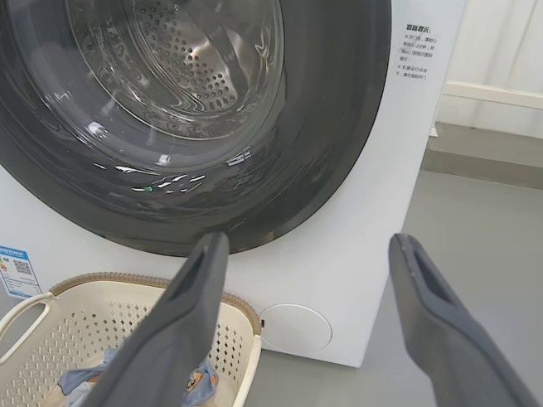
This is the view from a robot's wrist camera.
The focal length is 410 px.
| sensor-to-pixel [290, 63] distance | 0.35 m |
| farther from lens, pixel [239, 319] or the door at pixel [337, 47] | pixel [239, 319] |
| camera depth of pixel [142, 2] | 0.42 m |
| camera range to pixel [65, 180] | 0.47 m |
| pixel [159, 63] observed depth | 0.46 m |
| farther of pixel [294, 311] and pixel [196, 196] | pixel [294, 311] |
